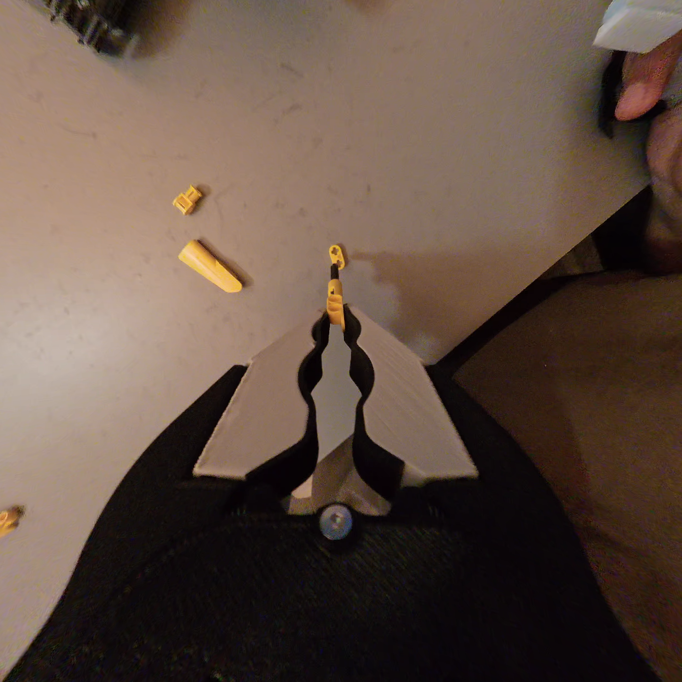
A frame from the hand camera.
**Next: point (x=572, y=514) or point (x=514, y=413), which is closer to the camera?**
Point (x=572, y=514), it seems.

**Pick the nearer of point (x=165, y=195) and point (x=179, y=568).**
Point (x=179, y=568) is the nearer one.

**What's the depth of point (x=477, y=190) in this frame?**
Estimated at 182 mm.

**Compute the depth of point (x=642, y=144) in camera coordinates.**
Approximately 183 mm.

